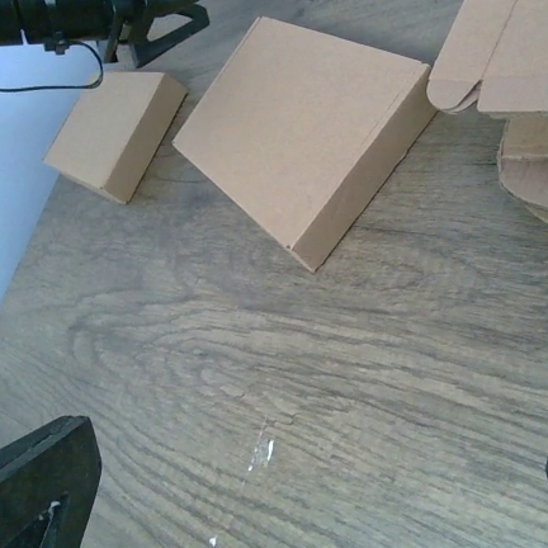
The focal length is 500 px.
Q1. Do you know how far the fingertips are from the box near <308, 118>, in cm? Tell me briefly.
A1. The gap from the gripper tips to the box near <308, 118> is around 26.5cm.

